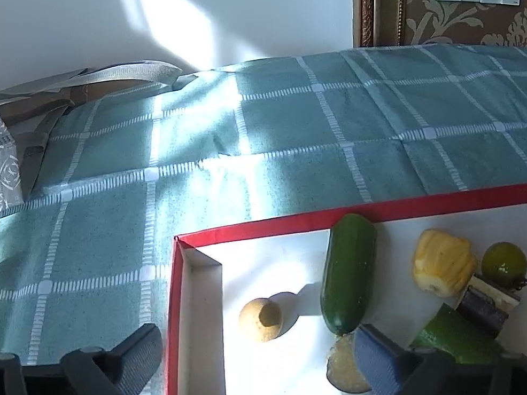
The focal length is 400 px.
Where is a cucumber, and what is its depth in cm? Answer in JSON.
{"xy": [349, 264], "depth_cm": 24.1}
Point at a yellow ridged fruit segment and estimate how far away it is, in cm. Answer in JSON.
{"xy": [444, 262], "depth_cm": 23.8}
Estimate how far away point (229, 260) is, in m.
0.285
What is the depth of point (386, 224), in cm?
27.6
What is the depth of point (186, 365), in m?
0.235
